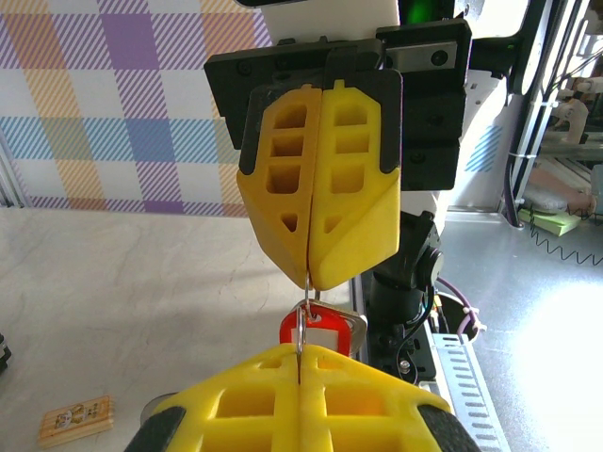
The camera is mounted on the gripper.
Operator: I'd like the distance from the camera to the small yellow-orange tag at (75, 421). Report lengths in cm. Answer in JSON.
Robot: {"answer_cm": 34.1}
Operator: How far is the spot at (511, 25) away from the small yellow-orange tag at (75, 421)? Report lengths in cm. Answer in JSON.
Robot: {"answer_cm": 57.6}
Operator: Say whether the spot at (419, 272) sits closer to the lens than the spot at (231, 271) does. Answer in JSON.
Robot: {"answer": true}
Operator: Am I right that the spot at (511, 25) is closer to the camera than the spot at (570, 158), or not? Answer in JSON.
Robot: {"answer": true}
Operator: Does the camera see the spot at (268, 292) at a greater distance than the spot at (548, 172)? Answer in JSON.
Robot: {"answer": false}
